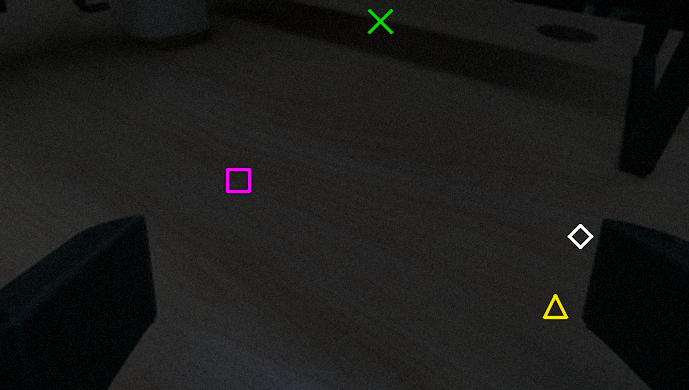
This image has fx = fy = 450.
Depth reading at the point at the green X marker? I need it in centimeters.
50.7cm
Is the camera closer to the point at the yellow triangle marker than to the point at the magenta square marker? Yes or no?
yes
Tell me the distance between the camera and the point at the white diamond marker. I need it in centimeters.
22.1cm
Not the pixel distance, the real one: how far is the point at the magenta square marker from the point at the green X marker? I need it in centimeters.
34.1cm
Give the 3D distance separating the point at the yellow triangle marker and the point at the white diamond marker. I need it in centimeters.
5.4cm
